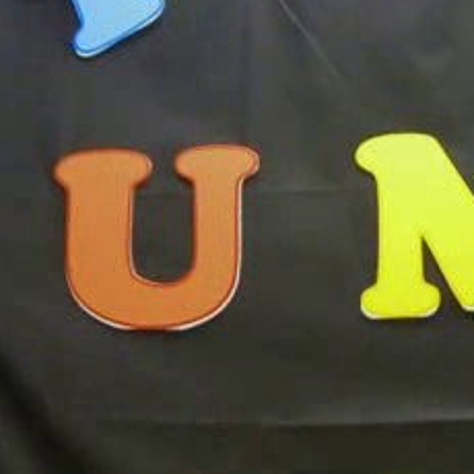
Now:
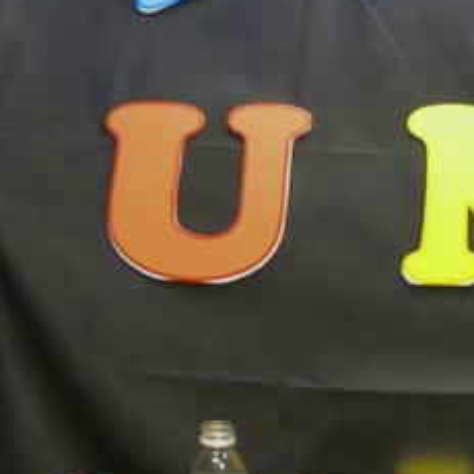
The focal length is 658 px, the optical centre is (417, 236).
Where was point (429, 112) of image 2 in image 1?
[377, 143]
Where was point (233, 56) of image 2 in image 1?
[176, 97]
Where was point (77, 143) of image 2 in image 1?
[29, 195]
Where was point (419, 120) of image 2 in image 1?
[367, 152]
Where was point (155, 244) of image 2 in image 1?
[115, 294]
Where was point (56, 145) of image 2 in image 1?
[9, 198]
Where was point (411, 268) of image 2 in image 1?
[369, 303]
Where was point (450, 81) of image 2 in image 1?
[396, 108]
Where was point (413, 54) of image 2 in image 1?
[356, 83]
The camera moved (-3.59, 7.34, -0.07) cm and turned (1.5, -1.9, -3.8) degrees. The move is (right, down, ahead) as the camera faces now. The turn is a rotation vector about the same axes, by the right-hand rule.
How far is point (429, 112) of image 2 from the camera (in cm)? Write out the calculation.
Same point in image 1: (377, 143)
Lens distortion: too large to triangulate
Depth by eye ≈ 91.5 cm
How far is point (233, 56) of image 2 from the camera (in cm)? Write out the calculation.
Same point in image 1: (176, 97)
Lens distortion: too large to triangulate
Depth by eye ≈ 91.3 cm
